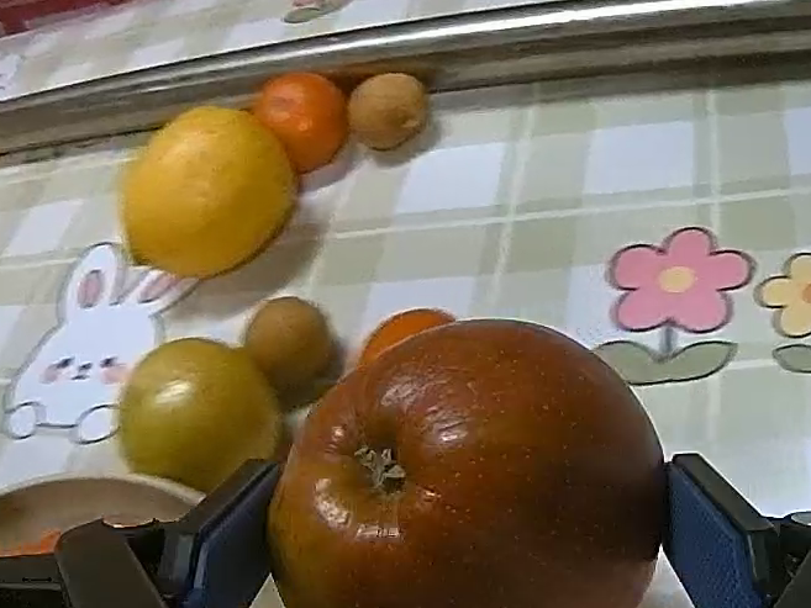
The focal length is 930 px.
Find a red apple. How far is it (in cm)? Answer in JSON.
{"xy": [467, 509], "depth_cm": 11.5}
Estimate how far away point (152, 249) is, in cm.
30.3
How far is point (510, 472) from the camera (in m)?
0.117
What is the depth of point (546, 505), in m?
0.118
